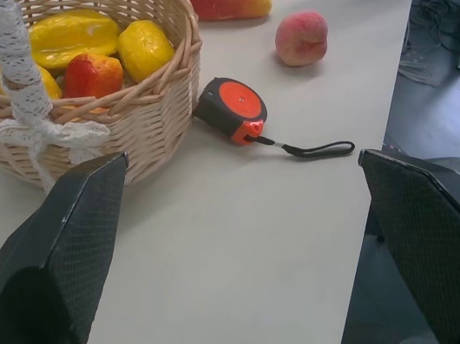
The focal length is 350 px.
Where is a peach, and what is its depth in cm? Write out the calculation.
Position in the image: (301, 36)
Edges: (301, 12), (301, 65)
Size in pixels = 65 - 12 = 53 px
Real size ≈ 5.4 cm
Depth = focal length × real size / size in pixels = 350 × 5.4 / 53 = 35.7 cm
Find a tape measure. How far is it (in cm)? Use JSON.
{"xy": [229, 106], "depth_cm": 29.7}
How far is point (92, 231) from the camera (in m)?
0.073
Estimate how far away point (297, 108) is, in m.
0.353
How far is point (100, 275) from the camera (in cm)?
7.7
